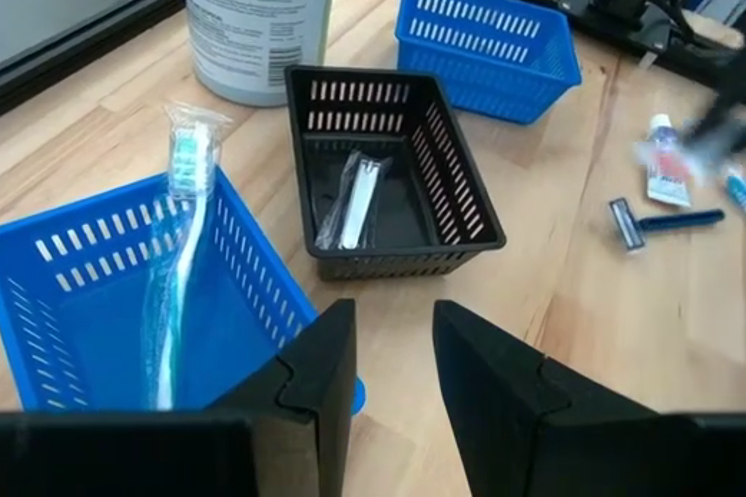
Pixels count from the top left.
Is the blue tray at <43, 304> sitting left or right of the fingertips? Left.
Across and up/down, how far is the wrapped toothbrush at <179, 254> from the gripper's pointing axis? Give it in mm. Left: 94 mm; down: 24 mm.
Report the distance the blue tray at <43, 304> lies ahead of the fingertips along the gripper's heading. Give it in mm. ~111 mm.
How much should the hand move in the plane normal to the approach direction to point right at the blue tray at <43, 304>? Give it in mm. Left: 168 mm; down: 53 mm.
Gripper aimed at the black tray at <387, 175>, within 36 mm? Yes.
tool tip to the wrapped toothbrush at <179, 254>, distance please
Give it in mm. ~145 mm.
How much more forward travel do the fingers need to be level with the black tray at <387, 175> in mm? ~242 mm.
